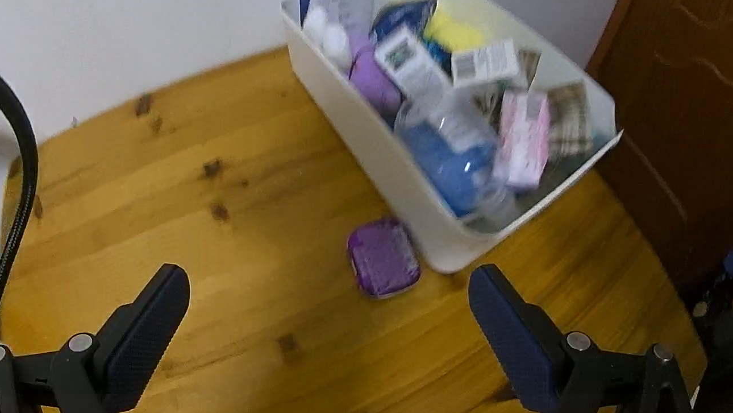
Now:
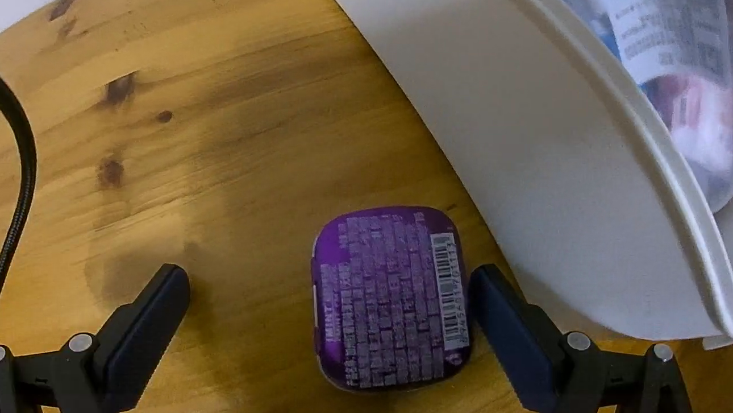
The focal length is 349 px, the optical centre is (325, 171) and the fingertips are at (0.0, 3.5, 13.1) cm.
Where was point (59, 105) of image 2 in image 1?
[169, 176]
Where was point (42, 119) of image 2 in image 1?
[157, 183]
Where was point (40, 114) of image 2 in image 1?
[155, 180]
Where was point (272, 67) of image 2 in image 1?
[295, 156]
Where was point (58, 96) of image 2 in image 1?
[168, 171]
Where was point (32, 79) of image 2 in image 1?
[141, 158]
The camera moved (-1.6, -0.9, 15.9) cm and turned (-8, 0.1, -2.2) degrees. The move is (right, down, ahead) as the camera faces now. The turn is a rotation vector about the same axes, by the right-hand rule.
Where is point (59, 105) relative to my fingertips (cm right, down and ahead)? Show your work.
Same point in image 1: (169, 176)
Lens distortion: too large to triangulate
Depth by eye ≈ 15.0 cm
Right of the camera ≈ -14.8 cm
Down from the camera ≈ -3.7 cm
From the fingertips = (right, down, depth) − fingertips = (-14.8, -3.7, 15.0) − (0.0, 3.5, 13.1) = (-14.8, -7.2, 1.9) cm
Between the fingers? no
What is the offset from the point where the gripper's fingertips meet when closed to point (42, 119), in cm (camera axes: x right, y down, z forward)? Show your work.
Same point in image 1: (157, 183)
Lens distortion: too large to triangulate
Depth by eye ≈ 14.5 cm
Right of the camera ≈ -15.8 cm
Down from the camera ≈ -2.9 cm
From the fingertips = (right, down, depth) − fingertips = (-15.8, -2.9, 14.5) − (0.0, 3.5, 13.1) = (-15.8, -6.4, 1.4) cm
Between the fingers? no
